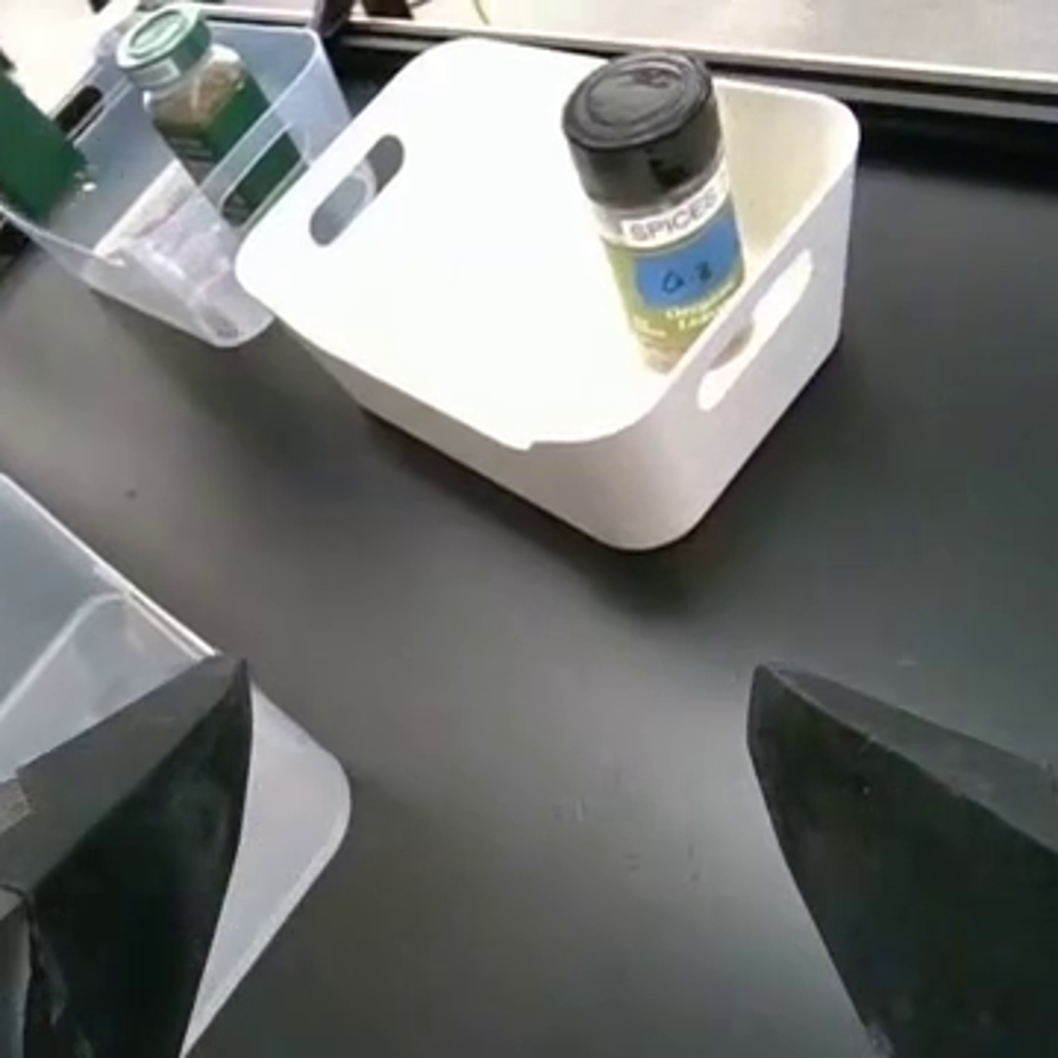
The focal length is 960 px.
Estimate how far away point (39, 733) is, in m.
0.41
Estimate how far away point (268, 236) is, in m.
0.38
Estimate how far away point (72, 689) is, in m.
0.41
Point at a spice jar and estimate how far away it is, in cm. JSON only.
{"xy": [642, 121], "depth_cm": 27.3}
